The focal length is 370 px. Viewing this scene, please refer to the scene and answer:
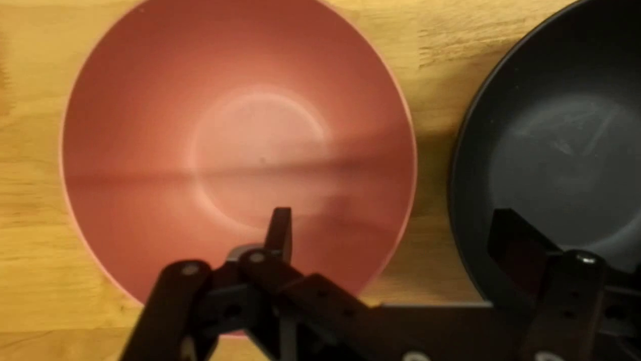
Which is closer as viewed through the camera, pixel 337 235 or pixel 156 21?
pixel 156 21

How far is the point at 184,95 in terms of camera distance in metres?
0.21

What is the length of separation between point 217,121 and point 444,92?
0.14 metres

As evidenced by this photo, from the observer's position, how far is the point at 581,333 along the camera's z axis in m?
0.08

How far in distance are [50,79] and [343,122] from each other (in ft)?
0.64

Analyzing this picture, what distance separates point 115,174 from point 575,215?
0.867 feet

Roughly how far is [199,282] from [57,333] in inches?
9.70

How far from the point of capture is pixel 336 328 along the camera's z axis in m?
0.08

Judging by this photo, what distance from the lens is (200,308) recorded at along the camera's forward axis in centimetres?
9.9

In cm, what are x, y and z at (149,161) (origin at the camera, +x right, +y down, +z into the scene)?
(-9.9, -1.1, 21.6)

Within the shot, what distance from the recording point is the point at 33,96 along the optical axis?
247mm

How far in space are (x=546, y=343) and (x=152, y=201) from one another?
0.667 feet

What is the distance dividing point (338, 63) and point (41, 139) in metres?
0.21

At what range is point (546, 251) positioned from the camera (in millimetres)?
124

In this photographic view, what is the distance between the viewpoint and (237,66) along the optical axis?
21.1 cm

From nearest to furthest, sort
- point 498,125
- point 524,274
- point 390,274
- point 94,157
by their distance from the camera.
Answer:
point 524,274 < point 94,157 < point 498,125 < point 390,274

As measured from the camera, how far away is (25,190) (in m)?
0.26

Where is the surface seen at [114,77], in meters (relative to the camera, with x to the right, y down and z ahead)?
(-0.103, -0.052, 0.186)

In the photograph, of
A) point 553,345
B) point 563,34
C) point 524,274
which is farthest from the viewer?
point 563,34

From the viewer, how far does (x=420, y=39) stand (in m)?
0.22

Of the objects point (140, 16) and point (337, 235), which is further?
point (337, 235)

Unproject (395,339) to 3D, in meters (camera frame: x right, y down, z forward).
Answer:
(0.015, 0.031, 0.073)

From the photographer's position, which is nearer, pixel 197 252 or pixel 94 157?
pixel 94 157
